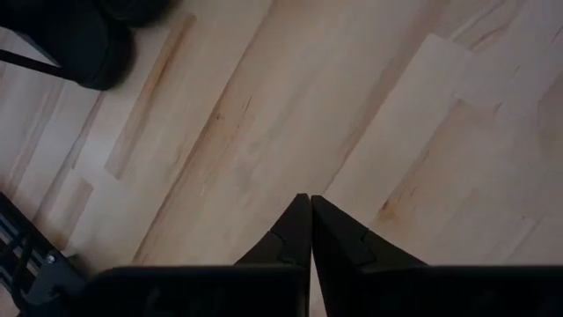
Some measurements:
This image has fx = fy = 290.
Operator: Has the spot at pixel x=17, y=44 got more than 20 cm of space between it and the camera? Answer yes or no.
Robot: Yes
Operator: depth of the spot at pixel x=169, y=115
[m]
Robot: 0.305 m
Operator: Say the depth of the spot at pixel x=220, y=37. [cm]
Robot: 28.7 cm
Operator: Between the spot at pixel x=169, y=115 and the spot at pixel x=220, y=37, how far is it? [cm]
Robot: 9.8 cm
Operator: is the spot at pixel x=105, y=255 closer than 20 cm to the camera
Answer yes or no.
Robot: No
